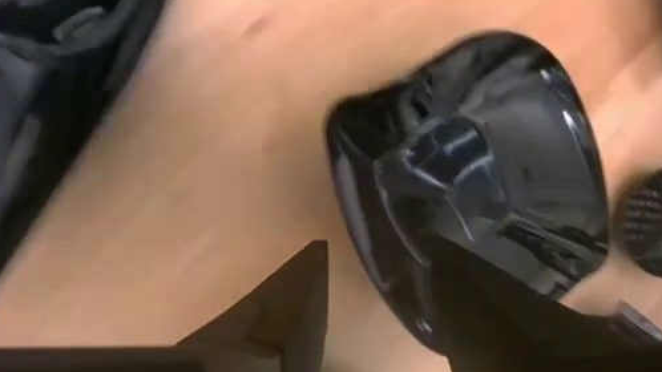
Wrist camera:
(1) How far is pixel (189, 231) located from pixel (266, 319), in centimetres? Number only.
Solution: 5.1
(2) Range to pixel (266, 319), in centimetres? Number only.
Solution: 6.5
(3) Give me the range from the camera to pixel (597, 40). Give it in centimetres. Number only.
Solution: 16.0
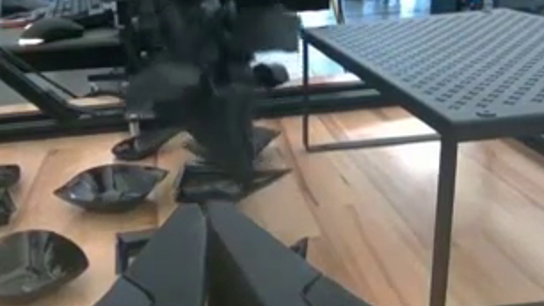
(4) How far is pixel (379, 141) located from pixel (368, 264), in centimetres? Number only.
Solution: 25.0
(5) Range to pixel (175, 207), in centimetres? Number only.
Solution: 54.3
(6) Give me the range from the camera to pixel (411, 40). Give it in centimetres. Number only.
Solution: 53.7
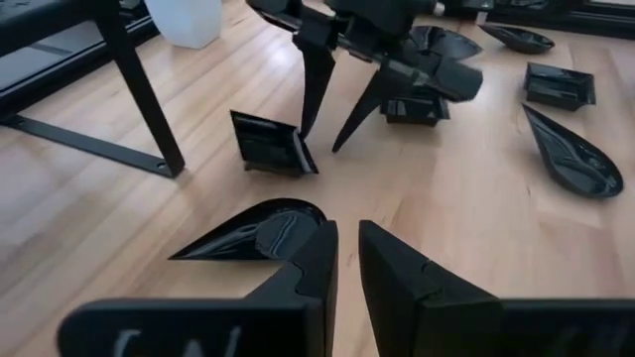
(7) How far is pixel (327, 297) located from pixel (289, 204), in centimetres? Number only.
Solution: 16.1
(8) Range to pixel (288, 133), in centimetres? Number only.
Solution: 25.5
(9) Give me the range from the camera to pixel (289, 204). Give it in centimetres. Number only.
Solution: 22.6
